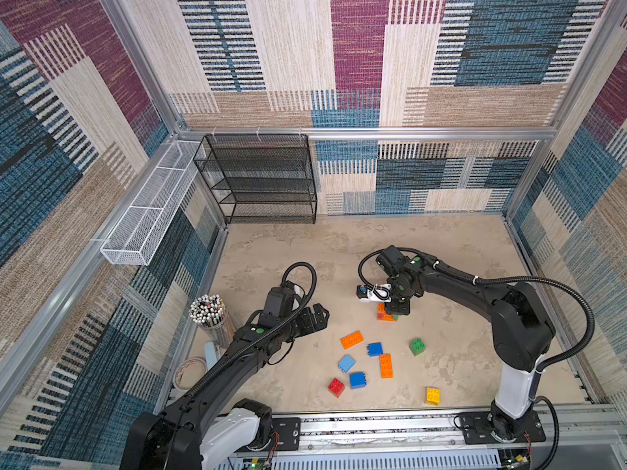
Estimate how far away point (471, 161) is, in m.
1.090
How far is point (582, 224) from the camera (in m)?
0.875
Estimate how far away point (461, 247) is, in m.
1.136
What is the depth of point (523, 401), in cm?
61.0
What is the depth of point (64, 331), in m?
0.588
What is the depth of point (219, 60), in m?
0.806
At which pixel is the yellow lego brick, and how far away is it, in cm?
(433, 397), 77.1 cm
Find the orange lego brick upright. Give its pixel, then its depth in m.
(386, 368), 0.850 m
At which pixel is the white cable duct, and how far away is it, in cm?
(485, 461), 71.4 cm
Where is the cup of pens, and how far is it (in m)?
(208, 311), 0.765 m
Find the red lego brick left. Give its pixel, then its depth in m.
(336, 387), 0.785 m
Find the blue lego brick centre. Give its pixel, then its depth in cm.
(375, 349), 88.6 cm
